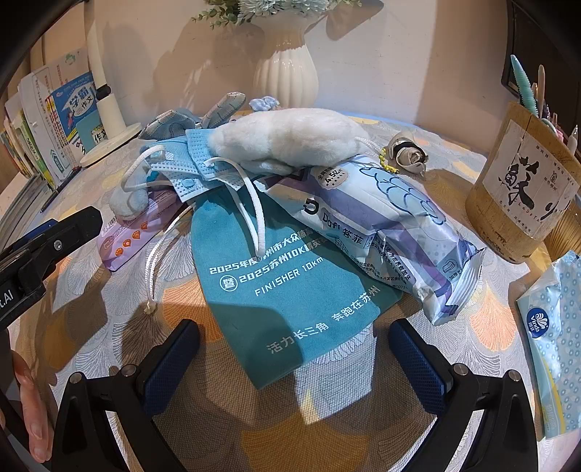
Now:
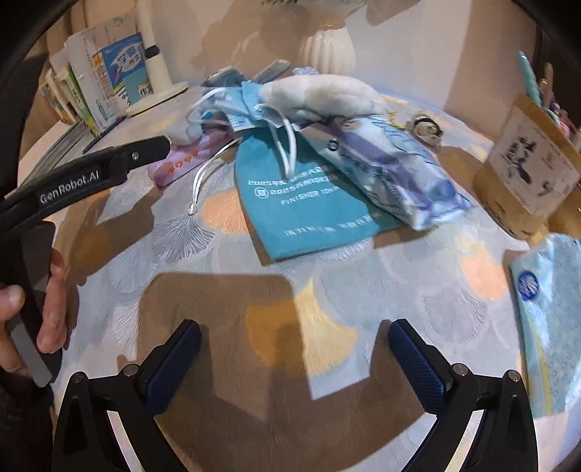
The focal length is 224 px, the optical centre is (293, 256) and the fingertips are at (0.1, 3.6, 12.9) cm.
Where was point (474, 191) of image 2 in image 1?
[468, 220]
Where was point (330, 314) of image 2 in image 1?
[335, 427]
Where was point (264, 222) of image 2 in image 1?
[238, 330]
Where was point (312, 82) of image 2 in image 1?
[276, 122]
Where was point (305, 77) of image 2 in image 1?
[265, 115]
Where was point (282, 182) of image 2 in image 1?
[252, 261]
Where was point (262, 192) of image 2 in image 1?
[229, 283]
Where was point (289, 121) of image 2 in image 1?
[250, 179]
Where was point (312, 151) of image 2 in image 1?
[284, 214]
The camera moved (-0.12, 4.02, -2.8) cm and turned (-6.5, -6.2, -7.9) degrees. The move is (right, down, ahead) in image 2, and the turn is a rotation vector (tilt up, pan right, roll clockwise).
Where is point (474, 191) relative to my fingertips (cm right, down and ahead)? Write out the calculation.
In image 1: (468, 220)
Lens distortion: too large to triangulate
Depth by eye ≈ 16.0 cm
Right of the camera ≈ 17.9 cm
Down from the camera ≈ -6.4 cm
From the fingertips = (right, down, depth) - fingertips = (17.9, -6.4, 16.0) - (0.1, 3.6, 12.9) = (17.8, -10.0, 3.1) cm
Would closing now pinch that exact spot? no
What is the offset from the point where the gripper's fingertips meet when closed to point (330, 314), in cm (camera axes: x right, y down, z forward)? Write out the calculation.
In image 1: (335, 427)
Lens distortion: too large to triangulate
Depth by eye ≈ 11.3 cm
Right of the camera = (x - centre x) × depth / focal length = (330 - 293) × 11.3 / 224 = 1.9 cm
Down from the camera = (y - centre y) × depth / focal length = (314 - 256) × 11.3 / 224 = 2.9 cm
From the fingertips = (right, down, depth) - fingertips = (1.9, 2.9, 11.3) - (0.1, 3.6, 12.9) = (1.8, -0.7, -1.6) cm
Would closing now pinch that exact spot? maybe
